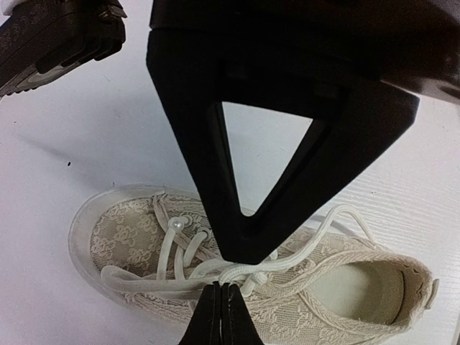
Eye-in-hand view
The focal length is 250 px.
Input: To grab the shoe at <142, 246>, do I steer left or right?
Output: Left
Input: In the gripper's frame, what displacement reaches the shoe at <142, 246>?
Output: Left: 5.6 centimeters, then down: 2.7 centimeters, then forward: 5.4 centimeters
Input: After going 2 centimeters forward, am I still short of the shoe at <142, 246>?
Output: Yes
